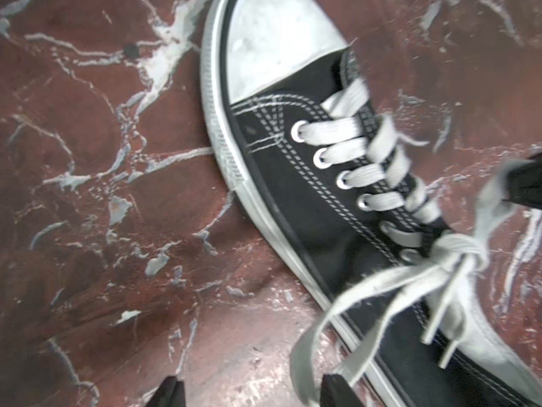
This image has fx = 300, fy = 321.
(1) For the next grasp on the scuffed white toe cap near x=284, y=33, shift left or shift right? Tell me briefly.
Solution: Right, that's it.
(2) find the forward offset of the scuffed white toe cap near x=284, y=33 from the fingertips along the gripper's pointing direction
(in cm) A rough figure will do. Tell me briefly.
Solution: Around 10 centimetres forward.
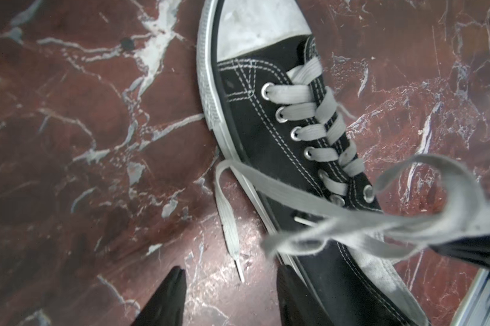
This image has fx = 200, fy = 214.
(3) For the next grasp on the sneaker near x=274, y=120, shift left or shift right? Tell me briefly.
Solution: Right, that's it.
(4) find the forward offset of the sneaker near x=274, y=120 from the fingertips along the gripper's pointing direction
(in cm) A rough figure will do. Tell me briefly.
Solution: Around 7 centimetres forward.
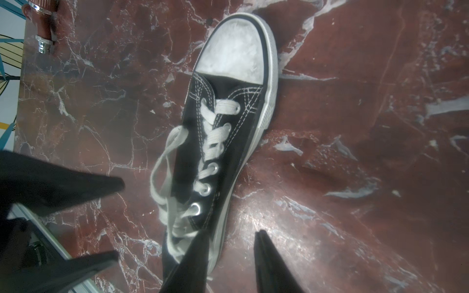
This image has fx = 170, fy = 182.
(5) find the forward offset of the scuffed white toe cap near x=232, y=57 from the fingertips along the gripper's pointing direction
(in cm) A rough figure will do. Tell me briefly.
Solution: Around 9 centimetres forward.
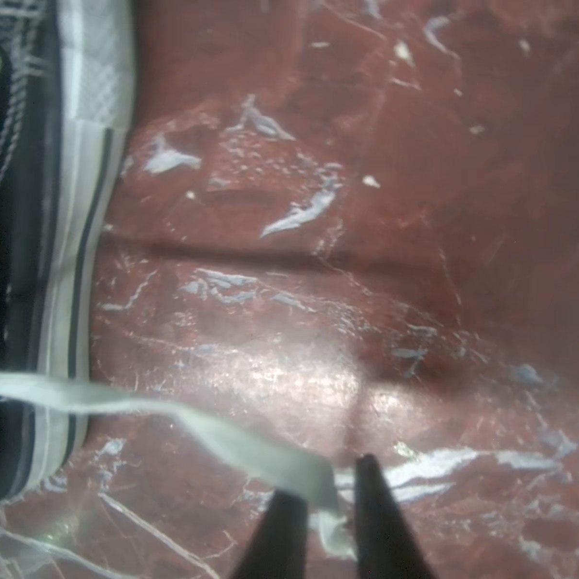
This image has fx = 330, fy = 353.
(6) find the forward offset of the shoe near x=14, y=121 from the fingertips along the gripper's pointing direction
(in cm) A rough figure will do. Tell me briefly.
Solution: Around 6 centimetres forward.
